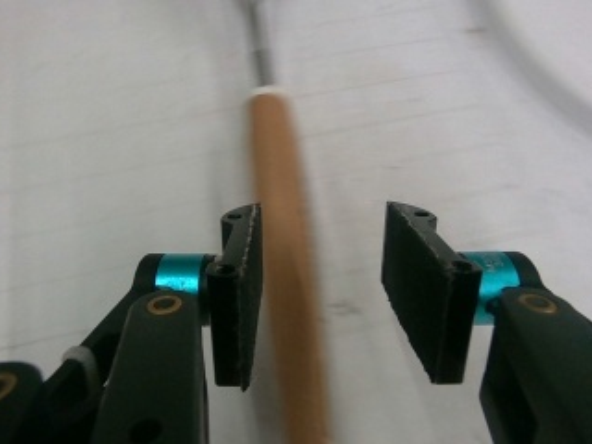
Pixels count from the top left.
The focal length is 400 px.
Camera distance of the spot at pixel (x=404, y=32)? No need to be exact. Say it as you would aloud.
nineteen centimetres
The spot at pixel (x=404, y=32) from the spot at pixel (x=58, y=163), distance? No need to be exact. Say it as you would aloud.
sixteen centimetres
depth from camera for the spot at pixel (x=58, y=163)
No need to be exact. Say it as you would aloud.
fifteen centimetres
checking depth order, the spot at pixel (x=367, y=343) or the spot at pixel (x=546, y=302) nearer the camera?
the spot at pixel (x=546, y=302)
Depth to the spot at pixel (x=398, y=420), please. No need to be exact. Say it as you would aloud.
thirteen centimetres
From this vantage point, how far off is the spot at pixel (x=411, y=121)? No need to be exact. Say it as you would aloud.
seventeen centimetres
In three-dimensional space, how far apart are the spot at pixel (x=546, y=302) and the spot at pixel (x=346, y=411)? No need to be exact. Say it as you would aloud.
eight centimetres
how about the spot at pixel (x=346, y=411), is it farther than 7 centimetres from the camera
yes
